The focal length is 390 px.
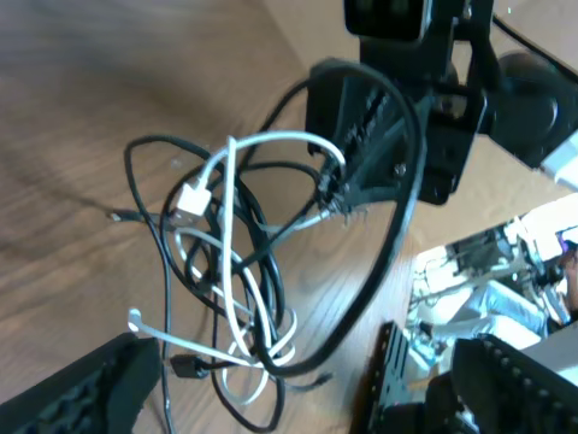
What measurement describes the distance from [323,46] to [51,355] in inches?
30.97

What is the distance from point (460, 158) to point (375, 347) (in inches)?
20.00

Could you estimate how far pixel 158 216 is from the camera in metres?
0.432

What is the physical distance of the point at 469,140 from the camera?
0.218 m

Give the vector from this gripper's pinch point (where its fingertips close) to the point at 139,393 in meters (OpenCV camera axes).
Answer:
(-0.041, 0.010, 0.004)

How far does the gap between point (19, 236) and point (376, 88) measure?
30.1 centimetres

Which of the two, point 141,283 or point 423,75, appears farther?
point 141,283

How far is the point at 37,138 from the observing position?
0.368 meters

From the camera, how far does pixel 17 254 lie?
0.318 metres

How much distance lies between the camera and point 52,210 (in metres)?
0.351

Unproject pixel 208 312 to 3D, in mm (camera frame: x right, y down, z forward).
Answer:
(-87, 105, 433)

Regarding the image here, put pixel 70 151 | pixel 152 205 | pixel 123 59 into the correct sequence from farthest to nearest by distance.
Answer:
pixel 123 59 > pixel 152 205 > pixel 70 151

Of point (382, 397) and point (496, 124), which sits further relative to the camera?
point (382, 397)

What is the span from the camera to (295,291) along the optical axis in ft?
1.837

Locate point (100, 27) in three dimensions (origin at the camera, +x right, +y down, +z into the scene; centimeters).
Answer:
(-22.7, -22.9, 48.0)

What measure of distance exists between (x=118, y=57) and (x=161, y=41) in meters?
0.096

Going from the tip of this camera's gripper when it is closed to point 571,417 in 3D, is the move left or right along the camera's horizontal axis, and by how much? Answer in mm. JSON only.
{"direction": "right", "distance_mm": 41}

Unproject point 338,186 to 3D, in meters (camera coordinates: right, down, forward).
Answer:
(0.022, -0.013, 0.171)

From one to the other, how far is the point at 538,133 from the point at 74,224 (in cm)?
37.9

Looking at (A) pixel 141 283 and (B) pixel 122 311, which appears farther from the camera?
(A) pixel 141 283

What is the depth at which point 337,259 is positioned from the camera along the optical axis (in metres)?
0.680

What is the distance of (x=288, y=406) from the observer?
46.4cm

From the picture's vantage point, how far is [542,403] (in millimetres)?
67

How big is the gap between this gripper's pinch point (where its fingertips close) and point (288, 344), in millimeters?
428

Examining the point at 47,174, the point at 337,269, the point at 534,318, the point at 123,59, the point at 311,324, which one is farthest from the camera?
the point at 534,318

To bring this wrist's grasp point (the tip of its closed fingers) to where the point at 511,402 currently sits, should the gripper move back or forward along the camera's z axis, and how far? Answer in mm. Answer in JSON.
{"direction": "back", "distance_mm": 17}

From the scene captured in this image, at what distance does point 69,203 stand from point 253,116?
1.186 ft
